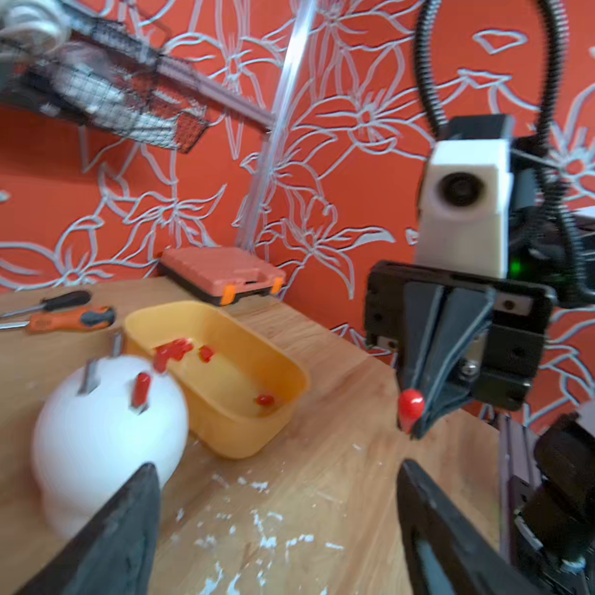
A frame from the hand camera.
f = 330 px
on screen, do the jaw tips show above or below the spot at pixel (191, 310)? Below
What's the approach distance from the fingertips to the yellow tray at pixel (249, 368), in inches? 13.5 inches
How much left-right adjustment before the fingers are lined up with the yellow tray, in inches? Left: 1.4 inches
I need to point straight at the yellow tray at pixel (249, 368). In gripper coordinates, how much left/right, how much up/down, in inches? Left: 1.4 inches; down: 9.7 inches
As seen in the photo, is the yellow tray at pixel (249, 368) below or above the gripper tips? Above
